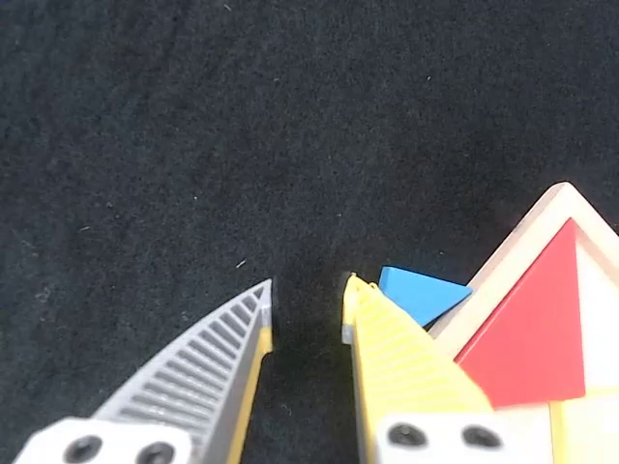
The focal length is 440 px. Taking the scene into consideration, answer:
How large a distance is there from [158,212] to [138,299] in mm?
29

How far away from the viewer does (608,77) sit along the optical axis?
0.184m

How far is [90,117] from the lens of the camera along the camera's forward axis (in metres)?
0.147

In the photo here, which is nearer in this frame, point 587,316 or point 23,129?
point 23,129

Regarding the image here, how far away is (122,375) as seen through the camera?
14.4cm

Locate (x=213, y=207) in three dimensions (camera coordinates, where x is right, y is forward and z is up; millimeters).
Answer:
(-30, 152, 6)

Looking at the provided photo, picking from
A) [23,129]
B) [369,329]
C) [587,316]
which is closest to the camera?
[369,329]

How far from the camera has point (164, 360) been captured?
0.306 ft

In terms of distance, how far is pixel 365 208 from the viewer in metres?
0.162

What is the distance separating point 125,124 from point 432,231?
0.380 feet

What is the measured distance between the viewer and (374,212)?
162mm

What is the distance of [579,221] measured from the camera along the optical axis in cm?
16.0

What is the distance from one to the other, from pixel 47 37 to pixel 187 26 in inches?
1.79

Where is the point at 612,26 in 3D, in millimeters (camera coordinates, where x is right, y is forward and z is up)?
(134, 187, 85)

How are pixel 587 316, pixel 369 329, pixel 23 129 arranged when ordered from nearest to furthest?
pixel 369 329 → pixel 23 129 → pixel 587 316

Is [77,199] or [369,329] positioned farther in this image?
[77,199]

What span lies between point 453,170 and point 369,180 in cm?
3.4

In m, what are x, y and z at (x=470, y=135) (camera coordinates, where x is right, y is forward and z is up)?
(0.066, 0.171, 0.035)

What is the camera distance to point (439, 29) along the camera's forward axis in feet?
0.564

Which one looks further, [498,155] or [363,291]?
[498,155]

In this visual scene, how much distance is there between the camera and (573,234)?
15.9 centimetres

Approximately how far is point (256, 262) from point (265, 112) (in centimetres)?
5.4

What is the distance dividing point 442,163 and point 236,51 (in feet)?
0.284
